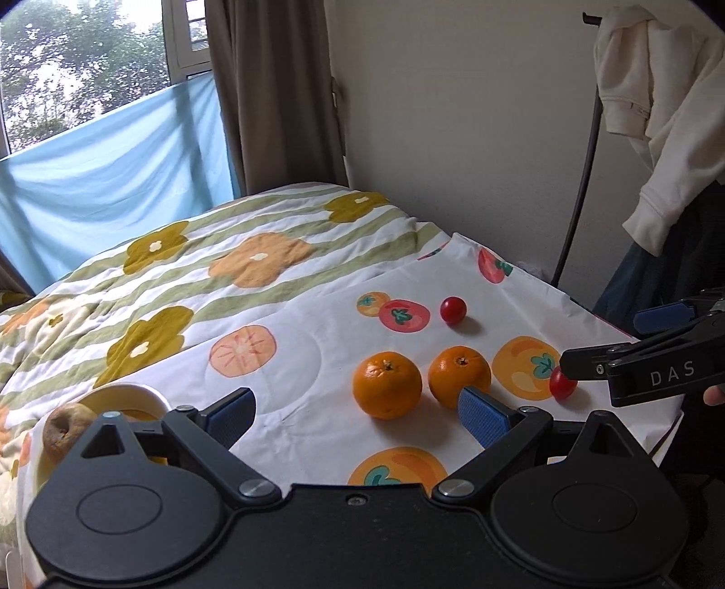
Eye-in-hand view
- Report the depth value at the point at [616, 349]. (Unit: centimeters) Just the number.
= 13.0
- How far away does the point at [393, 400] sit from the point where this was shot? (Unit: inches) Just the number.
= 10.7
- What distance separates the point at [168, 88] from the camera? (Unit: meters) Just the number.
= 1.056
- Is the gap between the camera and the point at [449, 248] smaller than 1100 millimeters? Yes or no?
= yes
